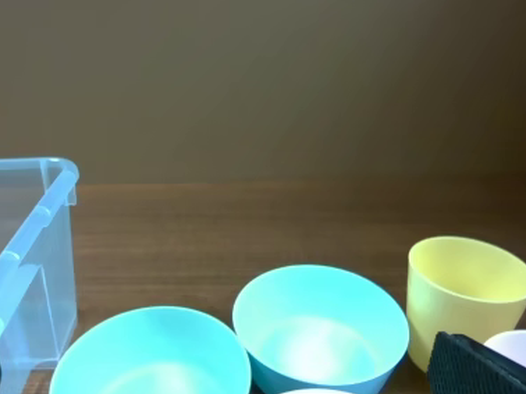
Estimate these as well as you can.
If this photo were mirrored side-to-side, on which side of centre would the blue bowl located at (150, 382) be: left or right?
=> Right.
When the gripper slides sideways to push the yellow cup, which side of the gripper leads, right or left, from the camera's view?
=> Right.
